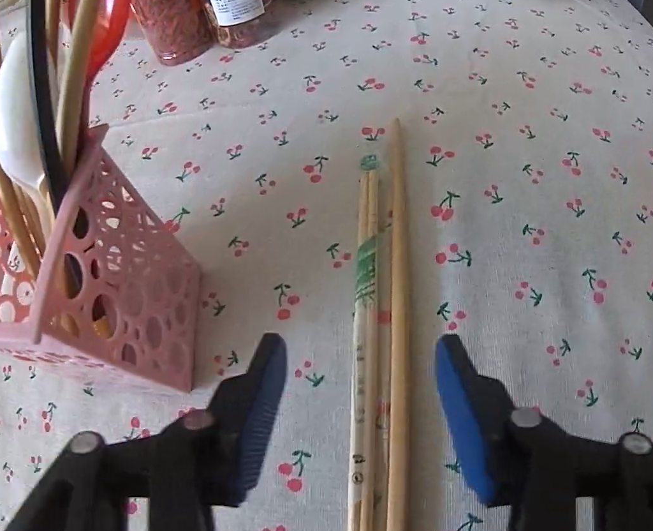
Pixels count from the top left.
1. Camera-to-spot at pixel column 551, row 117 range? Report lengths in inches. A rough figure will do.
approximately 8 inches
2. Camera-to-spot at pixel column 297, row 438 range? Report lengths in inches. A rough figure will do.
approximately 6 inches
3. Camera-to-spot at pixel column 349, row 321 range? Report lengths in inches. A rough figure will do.
approximately 7 inches
4. Camera-to-spot at pixel column 439, row 440 range? Report lengths in inches. A rough figure will do.
approximately 6 inches
5. Camera-to-spot at pixel column 454, row 40 range? Report lengths in inches. A rough figure will do.
approximately 10 inches
